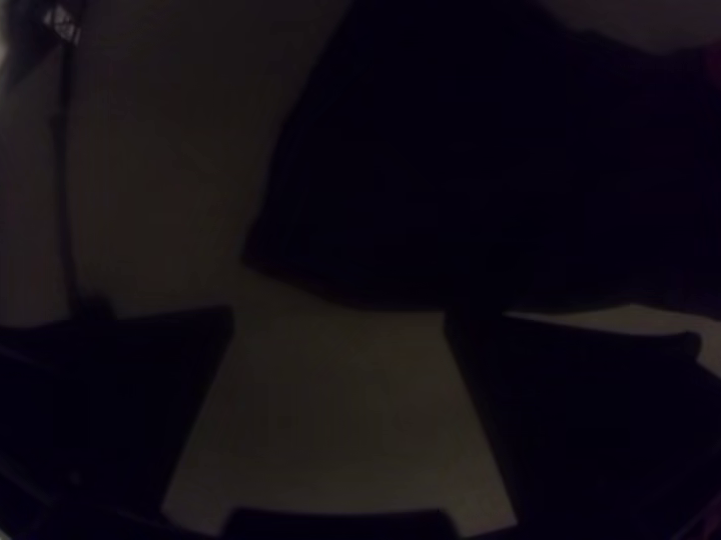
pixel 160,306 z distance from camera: 7.1 in.
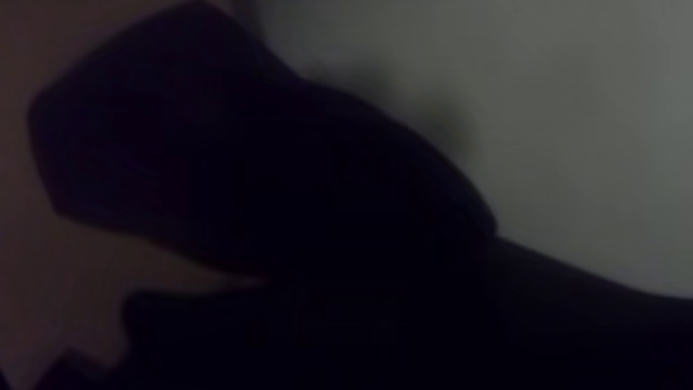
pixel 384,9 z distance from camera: 15.5 in.
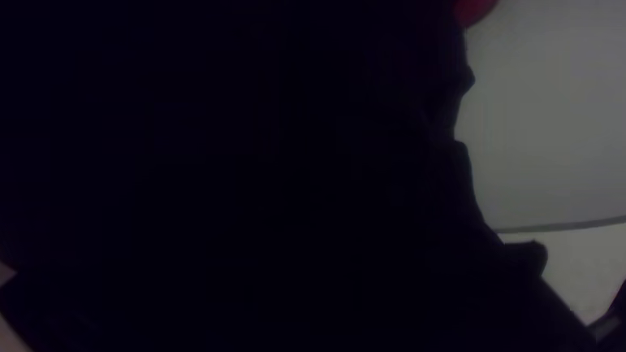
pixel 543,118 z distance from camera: 12.8 in.
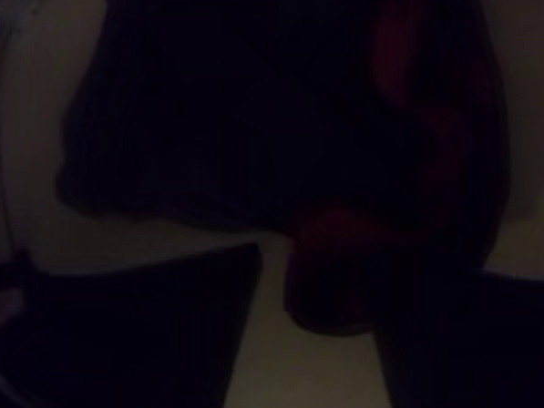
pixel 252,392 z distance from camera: 7.4 in.
